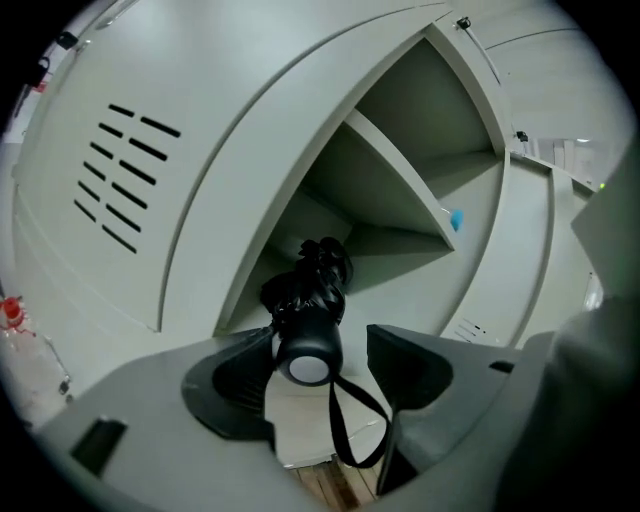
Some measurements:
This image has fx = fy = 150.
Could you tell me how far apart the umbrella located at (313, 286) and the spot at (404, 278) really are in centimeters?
Approx. 21.8 centimeters.
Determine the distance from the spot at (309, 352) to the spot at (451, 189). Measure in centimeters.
Approx. 36.2 centimeters.
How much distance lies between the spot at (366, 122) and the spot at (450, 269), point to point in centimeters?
Approx. 23.9 centimeters.
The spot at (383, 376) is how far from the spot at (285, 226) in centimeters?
Approx. 42.4 centimeters.
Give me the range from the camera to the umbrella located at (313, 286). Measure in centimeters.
Approx. 14.5 centimeters.
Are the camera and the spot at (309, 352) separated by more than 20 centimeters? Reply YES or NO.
NO.
